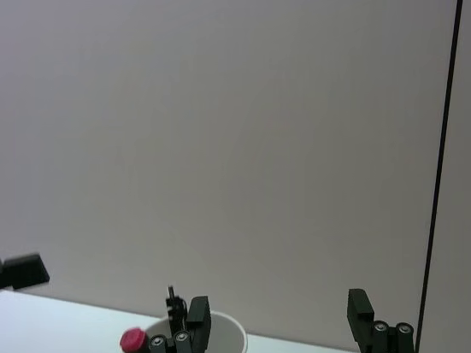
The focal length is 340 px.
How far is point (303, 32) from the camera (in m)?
0.303
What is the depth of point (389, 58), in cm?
28.8
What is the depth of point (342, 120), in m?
0.316
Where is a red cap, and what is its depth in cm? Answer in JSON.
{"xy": [132, 341], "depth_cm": 19.7}
